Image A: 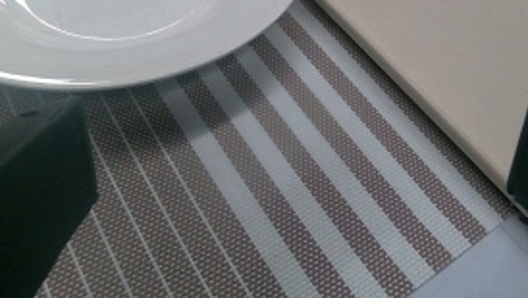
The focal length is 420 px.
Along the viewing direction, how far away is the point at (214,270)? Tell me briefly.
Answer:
0.167 metres, roughly.
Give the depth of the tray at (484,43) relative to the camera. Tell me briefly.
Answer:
Its depth is about 0.238 metres.
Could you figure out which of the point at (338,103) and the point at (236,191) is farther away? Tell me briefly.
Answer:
I'd go with the point at (338,103).
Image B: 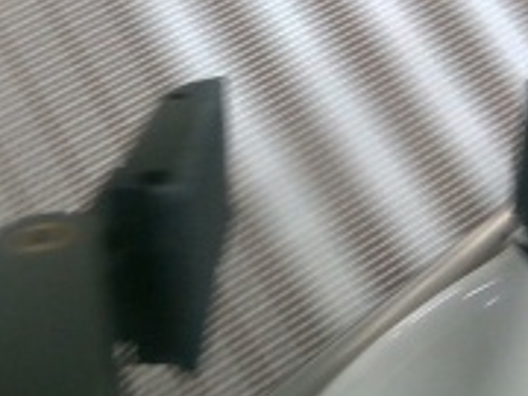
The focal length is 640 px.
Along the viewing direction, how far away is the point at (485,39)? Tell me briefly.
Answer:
It's roughly 0.169 metres from the lens.
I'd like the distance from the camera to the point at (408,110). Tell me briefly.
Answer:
It's roughly 0.166 metres from the lens.
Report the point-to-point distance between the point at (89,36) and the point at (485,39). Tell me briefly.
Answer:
They're about 0.106 metres apart.
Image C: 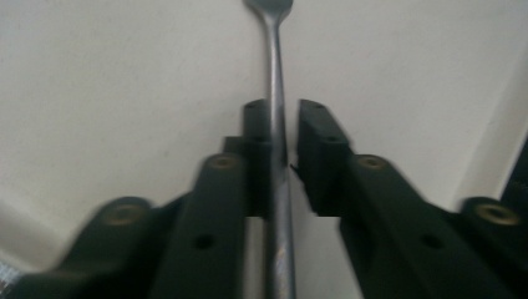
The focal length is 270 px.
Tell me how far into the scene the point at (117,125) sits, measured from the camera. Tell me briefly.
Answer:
0.102 metres from the camera.
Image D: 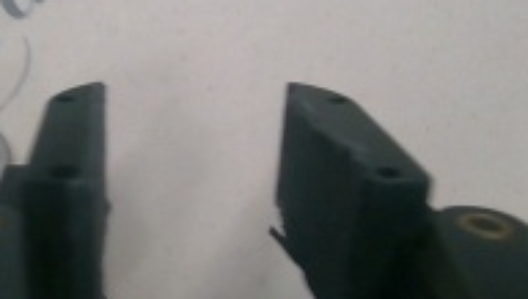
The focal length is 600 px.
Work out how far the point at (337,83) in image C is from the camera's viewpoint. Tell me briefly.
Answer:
I'd estimate 0.125 metres.
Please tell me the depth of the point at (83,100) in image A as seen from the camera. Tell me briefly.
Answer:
The depth is 0.205 metres.
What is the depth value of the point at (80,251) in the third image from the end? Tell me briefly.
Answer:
I'd estimate 0.080 metres.
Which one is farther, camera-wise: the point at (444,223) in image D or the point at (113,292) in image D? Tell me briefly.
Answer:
That would be the point at (113,292) in image D.
